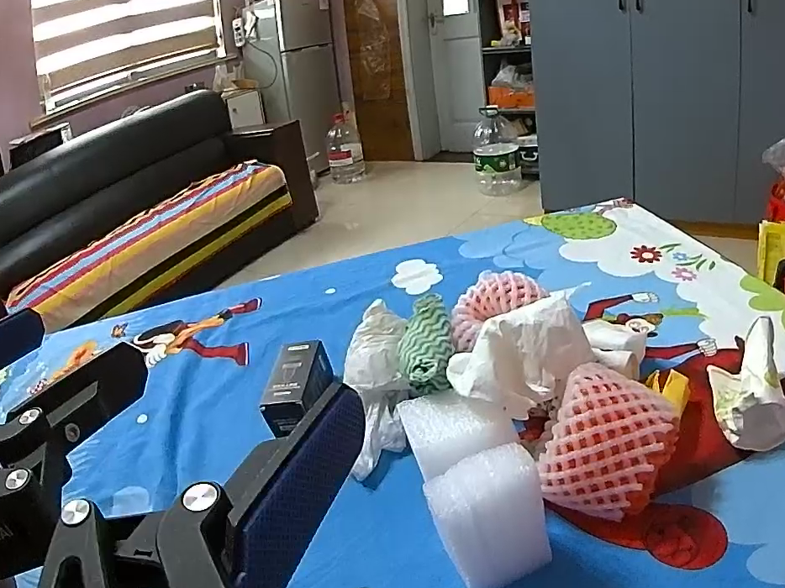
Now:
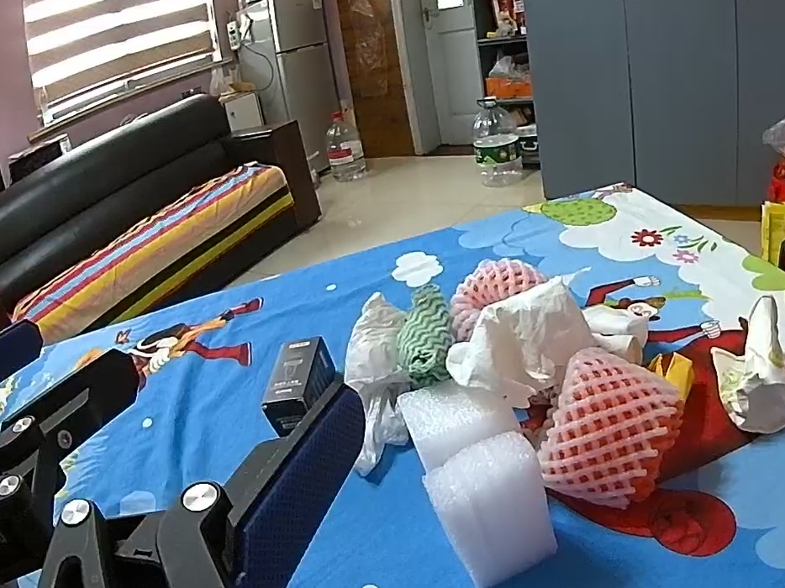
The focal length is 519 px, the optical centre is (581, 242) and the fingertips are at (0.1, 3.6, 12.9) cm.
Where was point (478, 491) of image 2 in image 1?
[479, 500]
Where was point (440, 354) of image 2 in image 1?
[441, 364]
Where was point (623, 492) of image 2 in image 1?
[618, 505]
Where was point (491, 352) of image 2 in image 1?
[493, 364]
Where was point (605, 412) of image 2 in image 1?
[604, 427]
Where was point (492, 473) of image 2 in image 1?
[493, 483]
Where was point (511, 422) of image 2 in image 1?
[510, 434]
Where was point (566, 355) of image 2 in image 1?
[566, 370]
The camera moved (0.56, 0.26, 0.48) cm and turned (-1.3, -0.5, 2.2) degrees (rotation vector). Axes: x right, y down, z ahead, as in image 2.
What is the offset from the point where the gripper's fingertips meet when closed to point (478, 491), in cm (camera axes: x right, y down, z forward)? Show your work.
In image 1: (479, 500)
Lens distortion: noticeable, but triangulation still works here
With the camera's turn undone = (479, 500) rotated by (1.3, 0.5, -2.2) degrees = (494, 489)
Parallax in x = 494 − 478 = 16 px
Pixels from centre = 494 − 581 = -87 px
Depth = (focal length × move right − pixels from centre × move ahead) / parallax = (519 × 0.56 − (-87) × 0.48) / 16 = (290.64 − (-41.76)) / 16 = 332.4 / 16 = 20.8 cm
Right of the camera ≈ -4.6 cm
Down from the camera ≈ 11.1 cm
From the fingertips = (right, down, depth) − fingertips = (-4.6, 11.1, 20.8) − (0.1, 3.6, 12.9) = (-4.7, 7.5, 7.9) cm
Would closing now pinch that exact spot? no
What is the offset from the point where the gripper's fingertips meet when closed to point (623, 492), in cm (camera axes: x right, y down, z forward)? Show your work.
In image 1: (618, 505)
Lens distortion: too large to triangulate
Depth by eye ≈ 25.8 cm
Right of the camera ≈ 2.3 cm
Down from the camera ≈ 13.6 cm
From the fingertips = (right, down, depth) − fingertips = (2.3, 13.6, 25.8) − (0.1, 3.6, 12.9) = (2.2, 10.0, 12.9) cm
Would closing now pinch that exact spot? no
